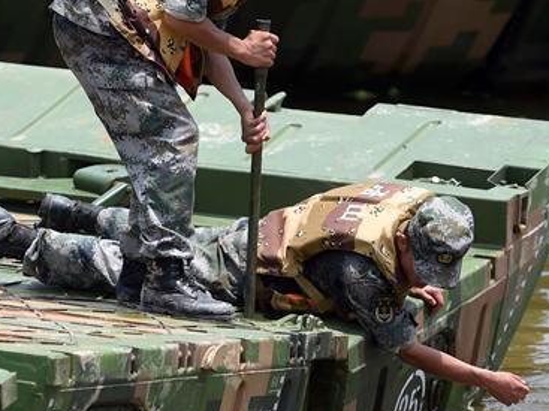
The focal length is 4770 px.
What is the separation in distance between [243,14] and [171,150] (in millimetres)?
12152

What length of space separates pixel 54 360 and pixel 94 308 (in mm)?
2252

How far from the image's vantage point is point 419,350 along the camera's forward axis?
13.3 meters

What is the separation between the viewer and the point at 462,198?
49.3 ft

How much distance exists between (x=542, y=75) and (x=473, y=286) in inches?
482

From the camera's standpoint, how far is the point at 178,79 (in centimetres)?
1284

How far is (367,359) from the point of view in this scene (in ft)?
43.9

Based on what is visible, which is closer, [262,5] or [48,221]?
[48,221]

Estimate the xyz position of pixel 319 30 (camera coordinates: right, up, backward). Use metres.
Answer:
(0.24, 0.92, -25.07)

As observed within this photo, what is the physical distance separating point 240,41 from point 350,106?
13415 mm

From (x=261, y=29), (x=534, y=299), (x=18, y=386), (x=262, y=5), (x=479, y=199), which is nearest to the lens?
(x=18, y=386)

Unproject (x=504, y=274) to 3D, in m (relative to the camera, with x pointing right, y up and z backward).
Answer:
(0.74, -0.22, -15.31)

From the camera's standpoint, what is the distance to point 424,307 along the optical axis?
13.8 meters

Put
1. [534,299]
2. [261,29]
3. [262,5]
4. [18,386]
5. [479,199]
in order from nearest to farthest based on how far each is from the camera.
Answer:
[18,386] → [261,29] → [479,199] → [534,299] → [262,5]

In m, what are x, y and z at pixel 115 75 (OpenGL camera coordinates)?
(-0.42, 0.35, -12.67)

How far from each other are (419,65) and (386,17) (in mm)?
713

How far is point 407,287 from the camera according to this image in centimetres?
1313

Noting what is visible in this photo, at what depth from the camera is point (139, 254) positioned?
41.8 feet

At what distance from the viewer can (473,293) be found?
1476 centimetres

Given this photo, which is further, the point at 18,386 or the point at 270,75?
the point at 270,75

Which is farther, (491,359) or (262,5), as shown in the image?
(262,5)

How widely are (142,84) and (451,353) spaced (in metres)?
2.65

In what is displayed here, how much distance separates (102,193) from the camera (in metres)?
14.8
